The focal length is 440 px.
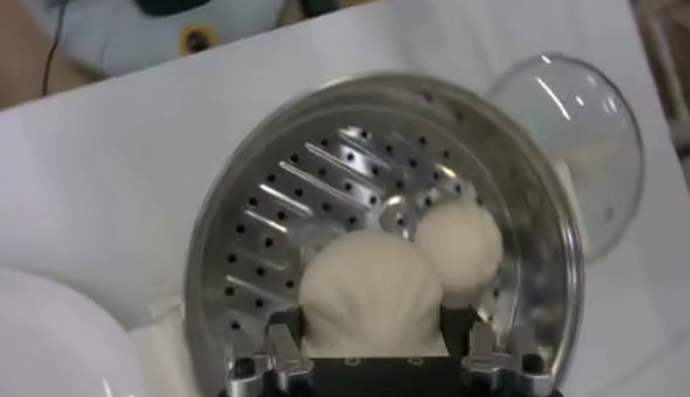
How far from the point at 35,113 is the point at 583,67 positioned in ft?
2.238

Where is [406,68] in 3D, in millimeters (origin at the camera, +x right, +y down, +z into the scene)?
(78, -163, 554)

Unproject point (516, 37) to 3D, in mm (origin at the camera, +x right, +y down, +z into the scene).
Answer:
(236, -220, 603)

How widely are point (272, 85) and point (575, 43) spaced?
442 millimetres

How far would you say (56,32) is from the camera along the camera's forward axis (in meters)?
0.869

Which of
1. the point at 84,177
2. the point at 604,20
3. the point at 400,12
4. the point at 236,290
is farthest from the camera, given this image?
the point at 604,20

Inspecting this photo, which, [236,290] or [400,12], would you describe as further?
[400,12]

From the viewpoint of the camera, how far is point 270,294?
13.50 inches

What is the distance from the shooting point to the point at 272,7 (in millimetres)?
972

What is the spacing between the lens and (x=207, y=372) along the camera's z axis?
0.281 meters

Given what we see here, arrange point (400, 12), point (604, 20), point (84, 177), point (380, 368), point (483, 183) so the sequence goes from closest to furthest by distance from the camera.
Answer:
point (380, 368)
point (483, 183)
point (84, 177)
point (400, 12)
point (604, 20)

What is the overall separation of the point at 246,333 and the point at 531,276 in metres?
0.248

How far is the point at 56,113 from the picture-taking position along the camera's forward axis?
0.442 metres

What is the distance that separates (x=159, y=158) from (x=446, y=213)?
11.94 inches

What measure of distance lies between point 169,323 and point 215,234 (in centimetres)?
7.5

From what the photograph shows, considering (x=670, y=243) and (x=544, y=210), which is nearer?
(x=544, y=210)

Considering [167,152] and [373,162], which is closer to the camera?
[373,162]

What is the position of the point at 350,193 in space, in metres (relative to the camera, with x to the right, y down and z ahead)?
(0.005, -0.004, 0.365)

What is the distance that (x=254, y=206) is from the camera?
13.58 inches

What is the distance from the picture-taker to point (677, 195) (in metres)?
0.658

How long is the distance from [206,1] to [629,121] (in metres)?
0.821

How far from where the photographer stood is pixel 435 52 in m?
0.567

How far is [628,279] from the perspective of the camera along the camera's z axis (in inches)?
24.54
